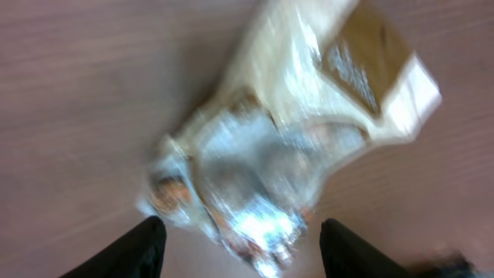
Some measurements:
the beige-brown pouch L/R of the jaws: right
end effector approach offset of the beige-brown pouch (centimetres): 10
